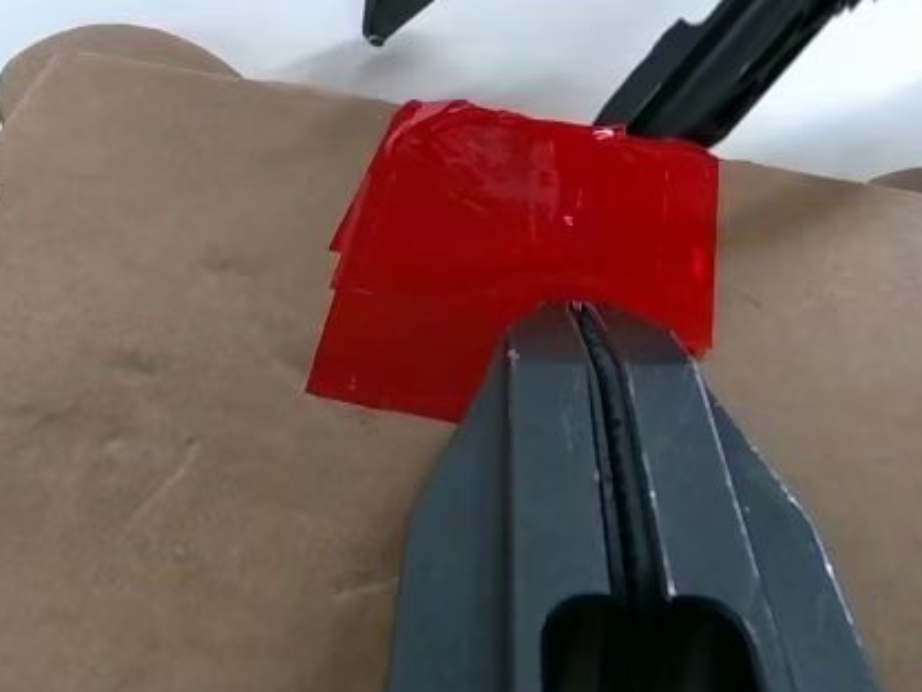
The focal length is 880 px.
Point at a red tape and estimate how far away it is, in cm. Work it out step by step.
Pixel: (487, 215)
Edge pixels: (335, 240), (712, 306)
Size in the image = √((712 − 335)² + (306 − 240)²) = 383 px
Actual size ≈ 4.9 cm
Distance from the camera = focal length × actual size / size in the image = 880 × 4.9 / 383 = 11.3 cm
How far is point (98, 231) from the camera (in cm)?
11.3
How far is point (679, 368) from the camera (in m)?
0.078
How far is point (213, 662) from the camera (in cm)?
8.1
